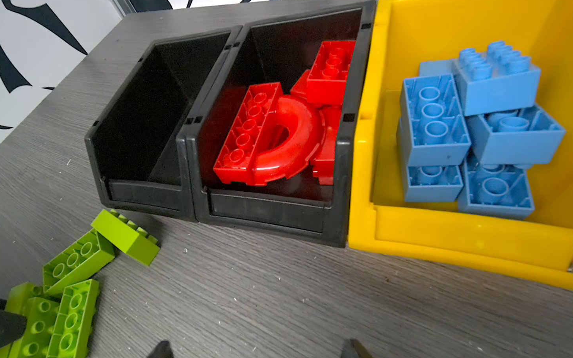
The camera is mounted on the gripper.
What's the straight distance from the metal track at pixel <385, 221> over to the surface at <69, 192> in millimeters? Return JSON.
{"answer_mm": null}
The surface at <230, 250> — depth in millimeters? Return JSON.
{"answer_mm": 225}
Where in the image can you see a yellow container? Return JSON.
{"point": [471, 245]}
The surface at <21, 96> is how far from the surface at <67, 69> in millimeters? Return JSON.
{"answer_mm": 114}
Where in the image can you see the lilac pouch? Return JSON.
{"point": null}
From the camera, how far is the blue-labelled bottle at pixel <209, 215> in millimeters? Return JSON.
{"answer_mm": null}
